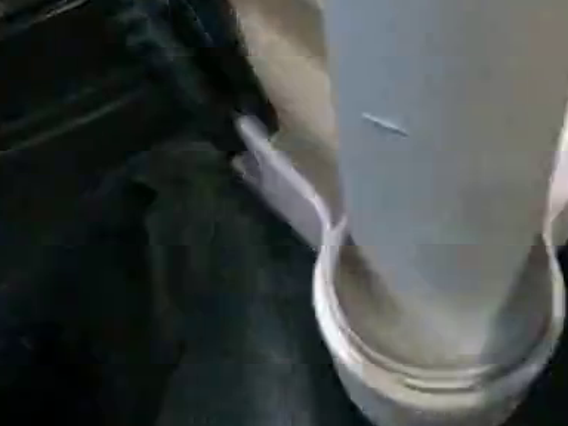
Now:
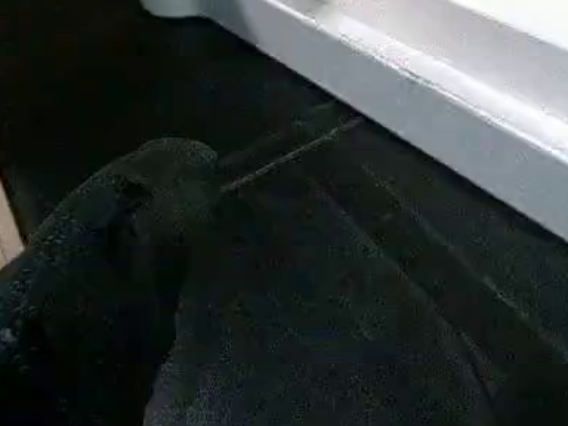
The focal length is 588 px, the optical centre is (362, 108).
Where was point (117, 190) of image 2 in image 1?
on the gripper
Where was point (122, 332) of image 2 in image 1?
on the gripper
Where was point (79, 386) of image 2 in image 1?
on the gripper
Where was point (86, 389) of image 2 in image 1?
on the gripper
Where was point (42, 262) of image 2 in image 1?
on the gripper
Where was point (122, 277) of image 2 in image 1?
on the gripper
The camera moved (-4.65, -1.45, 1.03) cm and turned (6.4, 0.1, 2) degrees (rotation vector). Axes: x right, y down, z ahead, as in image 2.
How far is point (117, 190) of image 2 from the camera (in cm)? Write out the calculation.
In image 1: it moves with the camera, so can't triangulate
Estimated depth ≈ 7.4 cm
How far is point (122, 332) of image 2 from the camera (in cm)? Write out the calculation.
In image 1: it moves with the camera, so can't triangulate
Estimated depth ≈ 7.0 cm
